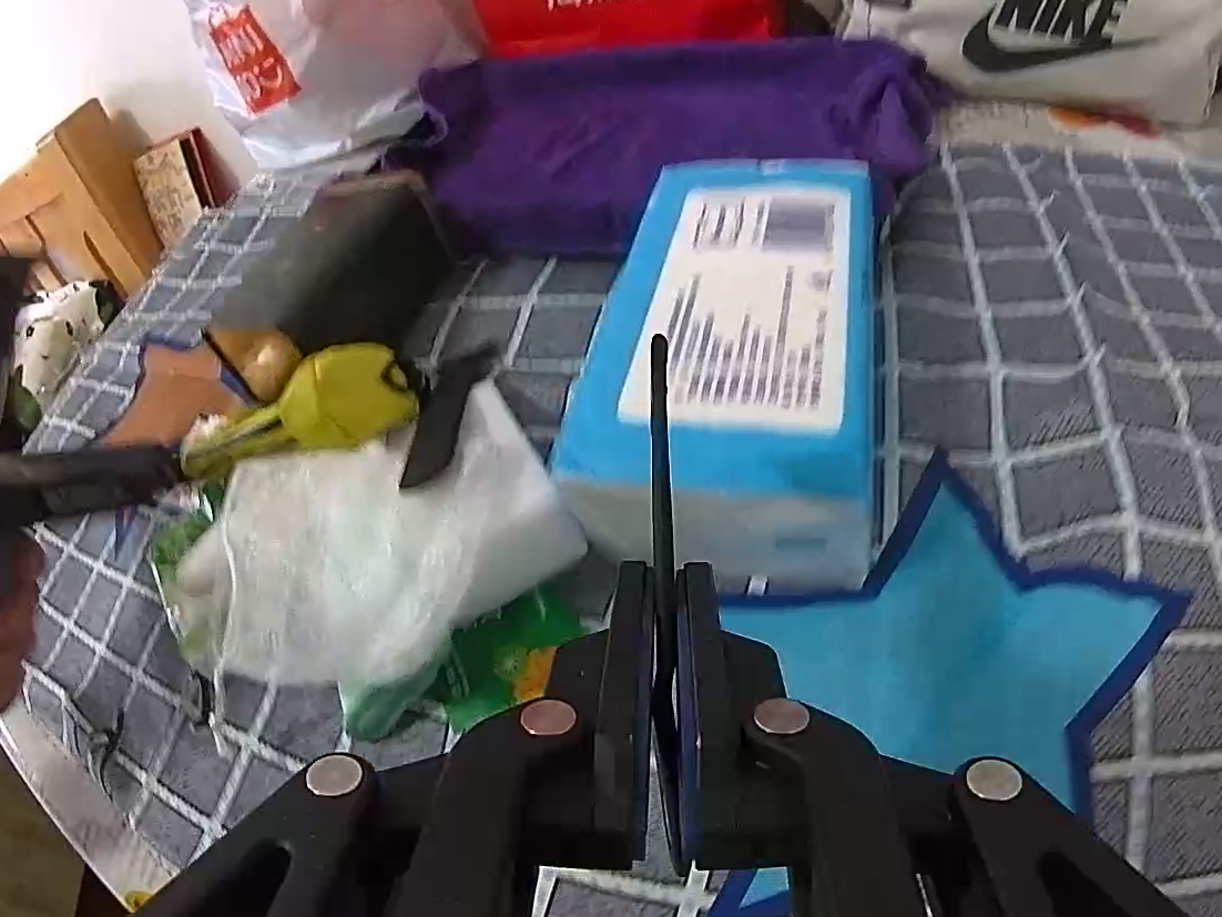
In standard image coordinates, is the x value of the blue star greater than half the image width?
yes
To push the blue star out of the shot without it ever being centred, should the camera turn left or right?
left
